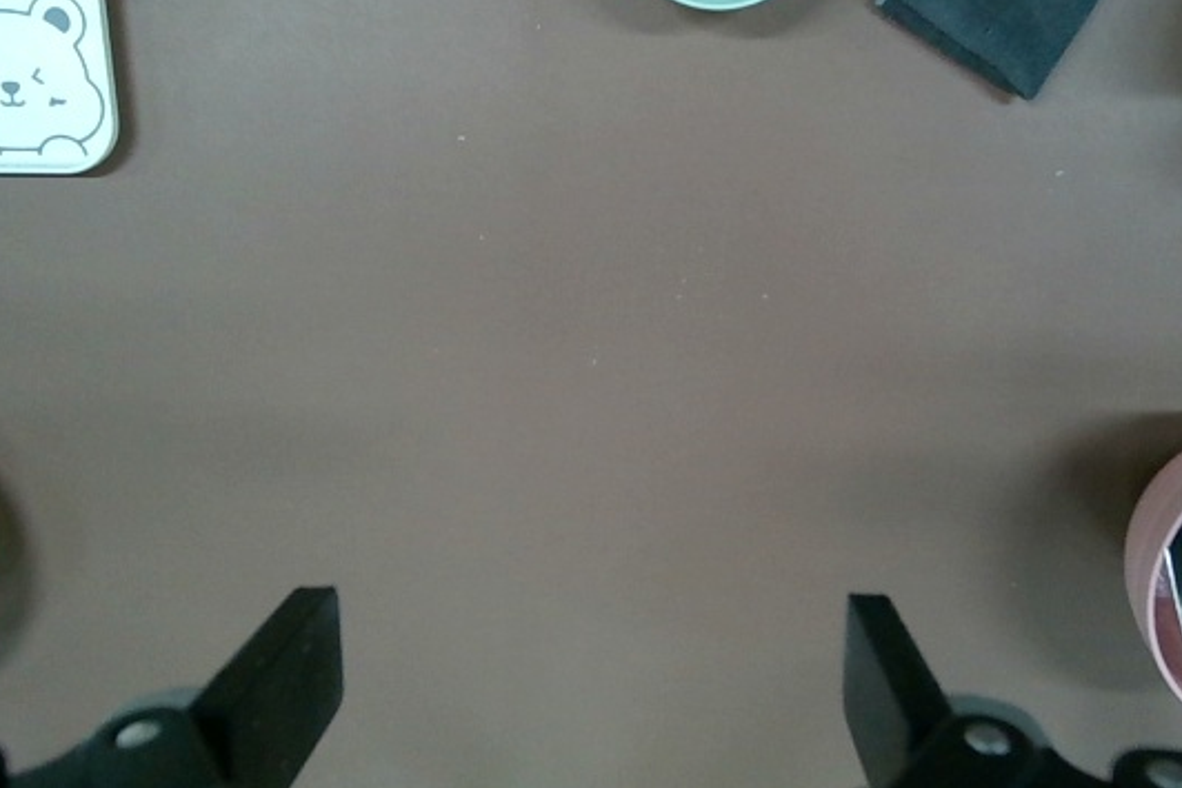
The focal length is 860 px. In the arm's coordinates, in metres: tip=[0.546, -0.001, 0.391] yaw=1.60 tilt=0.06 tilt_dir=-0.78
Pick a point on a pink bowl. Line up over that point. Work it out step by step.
Pink bowl: pixel (1180, 485)
Spot straight below the gripper: (659, 299)
Error right in the picture ≈ 0.297 m
Error up in the picture ≈ -0.097 m
Picture right, in the arm's axes = (cos(yaw), sin(yaw)) = (cos(1.60), sin(1.60)) = (-0.029, 1.000)
Picture up, in the arm's axes = (-sin(yaw), cos(yaw)) = (-1.000, -0.029)
Move = error right × picture right + error up × picture up = 0.297 × (-0.029, 1.000) + (-0.097) × (-1.000, -0.029) = (0.088, 0.300) m
New position = tip + move = (0.546, -0.001) + (0.088, 0.300) = (0.634, 0.299) m
Length of the move = √(0.088² + 0.300²) = 0.313 m
Lined up before the move (within 0.02 m)? 0.313 ≥ 0.02, so no
